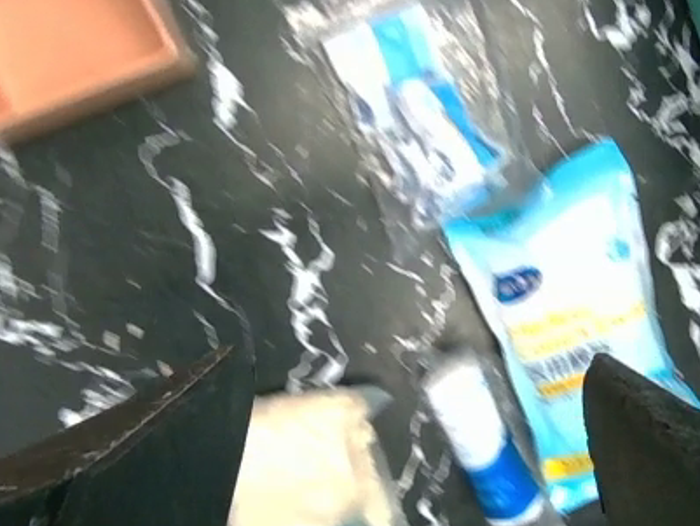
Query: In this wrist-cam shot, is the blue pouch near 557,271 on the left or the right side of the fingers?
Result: right
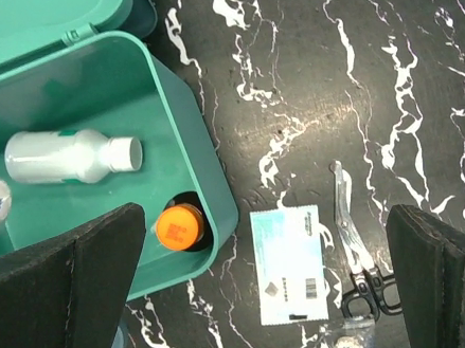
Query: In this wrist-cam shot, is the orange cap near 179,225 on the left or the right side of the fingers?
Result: left
